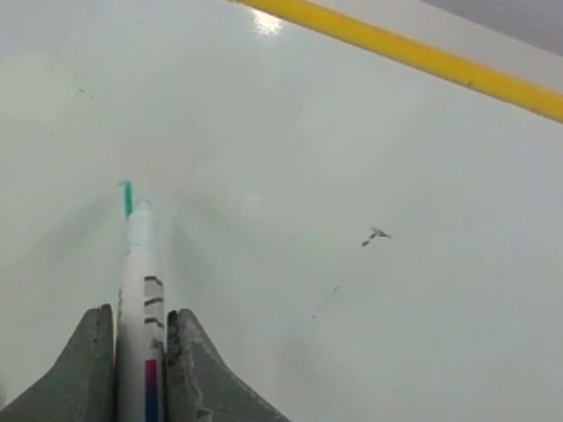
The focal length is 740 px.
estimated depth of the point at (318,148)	8.2 in
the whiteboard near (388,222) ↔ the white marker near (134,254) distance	3.0 in
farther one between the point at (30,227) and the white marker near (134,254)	the point at (30,227)
